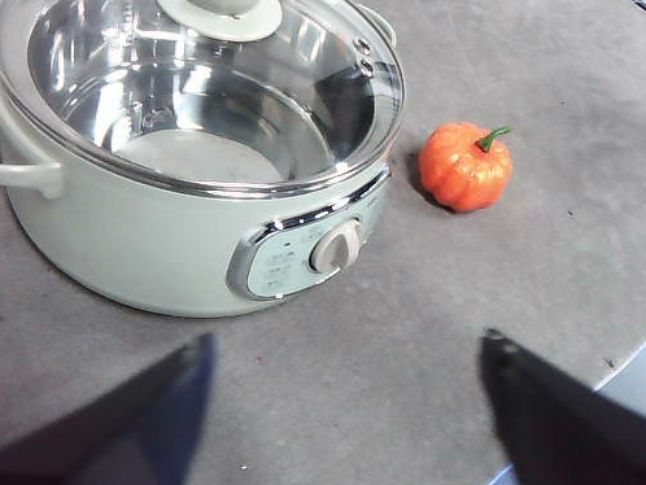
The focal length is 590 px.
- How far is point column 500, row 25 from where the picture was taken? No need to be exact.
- 0.76 metres
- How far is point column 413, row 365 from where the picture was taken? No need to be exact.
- 0.41 metres
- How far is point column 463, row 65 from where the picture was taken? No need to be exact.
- 0.68 metres
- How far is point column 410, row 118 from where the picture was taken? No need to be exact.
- 0.59 metres
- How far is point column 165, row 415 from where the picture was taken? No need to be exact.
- 0.10 metres
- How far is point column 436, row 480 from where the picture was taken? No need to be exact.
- 0.37 metres
